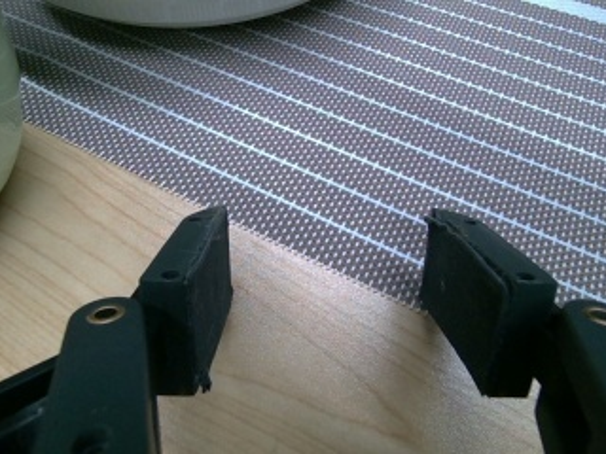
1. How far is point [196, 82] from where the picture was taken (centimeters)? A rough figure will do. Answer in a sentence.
The camera sees point [196, 82] at a depth of 14 cm.
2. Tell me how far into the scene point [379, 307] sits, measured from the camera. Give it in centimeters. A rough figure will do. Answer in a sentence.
The depth of point [379, 307] is 11 cm.
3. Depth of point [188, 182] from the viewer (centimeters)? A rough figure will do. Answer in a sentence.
The distance from the camera to point [188, 182] is 12 cm.
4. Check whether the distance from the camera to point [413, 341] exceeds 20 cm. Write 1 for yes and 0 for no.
0
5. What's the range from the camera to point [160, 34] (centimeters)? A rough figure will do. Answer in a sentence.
Point [160, 34] lies at roughly 16 cm from the camera.
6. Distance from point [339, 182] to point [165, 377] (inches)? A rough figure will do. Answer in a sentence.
A straight line from point [165, 377] to point [339, 182] would be 3 in long.
